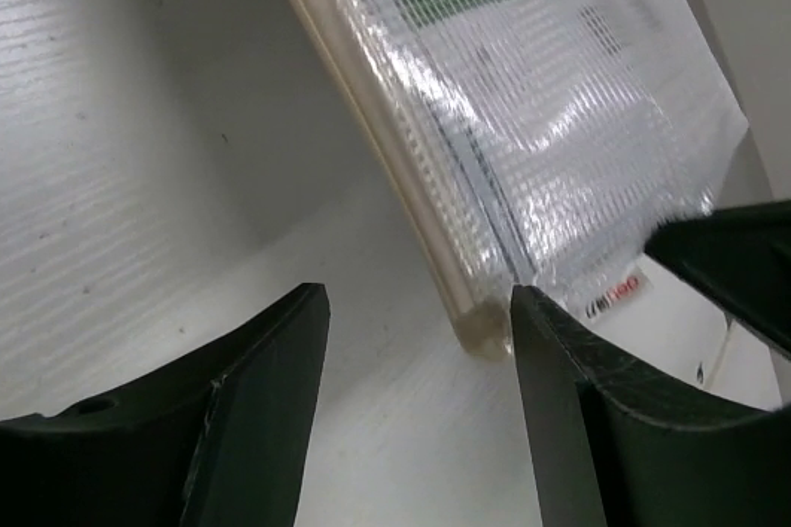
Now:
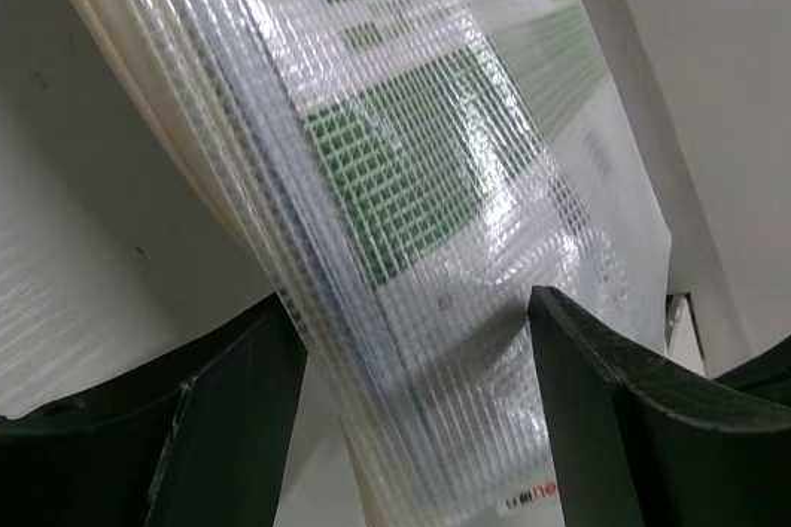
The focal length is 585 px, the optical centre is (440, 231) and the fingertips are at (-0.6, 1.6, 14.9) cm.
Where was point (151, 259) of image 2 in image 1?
[233, 145]
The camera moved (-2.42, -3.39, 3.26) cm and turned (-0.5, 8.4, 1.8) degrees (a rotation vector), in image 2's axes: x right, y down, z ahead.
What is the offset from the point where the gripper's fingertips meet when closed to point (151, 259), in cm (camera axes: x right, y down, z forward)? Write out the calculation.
Match in image 1: (233, 145)
Lens distortion: small
Without the rotation = (233, 145) rotated by (0.5, -8.4, -1.8) degrees = (127, 142)
Parallax in y = 142 - 259 = -117 px
Pixels from centre = 142 - 231 = -89 px
Depth = (focal length * move down - pixels from centre * move ahead) / parallax = (585 * (-3.39) - (-89) * 3.26) / (-117) = (-1983.15 - (-290.14)) / (-117) = -1693.01 / (-117) = 14.5 cm
Right of the camera = (x - centre x) * depth / focal length = (151 - 440) * 14.5 / 585 = -7.2 cm
Down from the camera = (y - centre y) * depth / focal length = (259 - 231) * 14.5 / 585 = 0.7 cm
Offset = (right, down, depth) - fingertips = (-7.2, 0.7, 14.5) - (-0.6, 1.6, 14.9) = (-6.6, -0.9, -0.4) cm
Between the fingers? no
